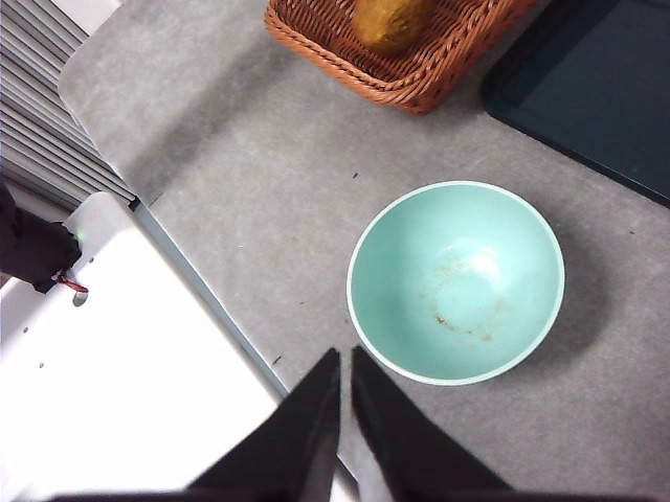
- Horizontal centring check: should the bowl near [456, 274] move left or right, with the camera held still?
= left
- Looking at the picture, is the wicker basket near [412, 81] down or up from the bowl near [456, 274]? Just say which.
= up
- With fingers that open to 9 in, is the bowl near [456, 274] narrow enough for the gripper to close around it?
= Yep.
